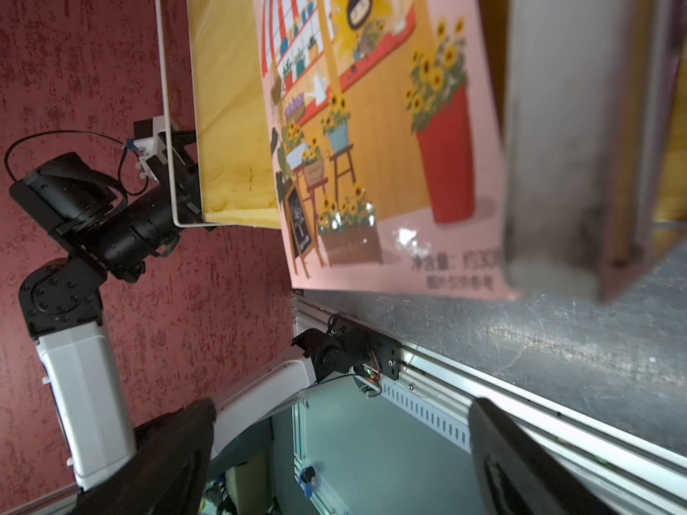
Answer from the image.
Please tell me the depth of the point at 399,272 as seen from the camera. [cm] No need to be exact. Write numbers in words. nine centimetres
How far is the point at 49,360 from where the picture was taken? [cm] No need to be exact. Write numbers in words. twenty-nine centimetres
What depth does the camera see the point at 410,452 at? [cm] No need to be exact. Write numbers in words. fifty-six centimetres
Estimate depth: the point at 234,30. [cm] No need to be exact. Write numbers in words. seventeen centimetres
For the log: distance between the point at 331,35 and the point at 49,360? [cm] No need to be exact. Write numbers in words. thirty-nine centimetres
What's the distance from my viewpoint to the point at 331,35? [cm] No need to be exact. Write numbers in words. ten centimetres
